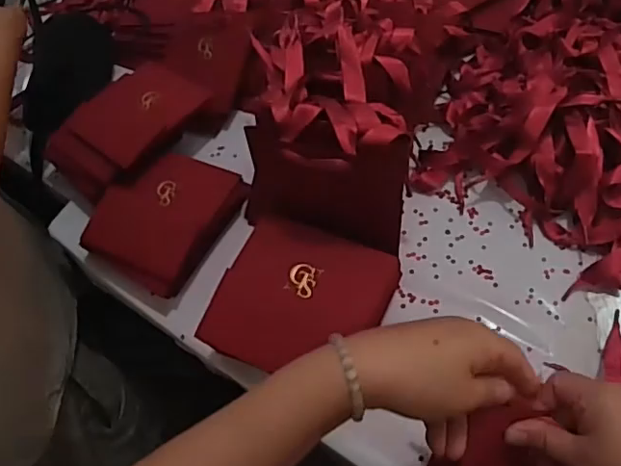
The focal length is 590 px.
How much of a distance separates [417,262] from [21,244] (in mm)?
433

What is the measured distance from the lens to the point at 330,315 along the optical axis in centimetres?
51.8

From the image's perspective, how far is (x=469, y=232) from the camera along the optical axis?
59.3 centimetres

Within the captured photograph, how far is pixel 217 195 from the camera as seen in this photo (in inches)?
24.26

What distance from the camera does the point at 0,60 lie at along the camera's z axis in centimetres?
48.2

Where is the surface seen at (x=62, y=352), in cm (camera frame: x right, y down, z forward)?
(-29.5, 13.3, 64.5)

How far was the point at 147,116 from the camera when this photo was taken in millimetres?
671

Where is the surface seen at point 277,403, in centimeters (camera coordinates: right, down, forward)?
(-1.8, 8.9, 30.3)

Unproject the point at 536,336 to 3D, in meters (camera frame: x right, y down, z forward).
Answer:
(0.213, 0.094, 0.521)

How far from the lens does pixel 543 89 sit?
58.9cm

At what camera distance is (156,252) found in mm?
588

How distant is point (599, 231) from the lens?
1.805 ft

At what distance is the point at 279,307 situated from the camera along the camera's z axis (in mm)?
523
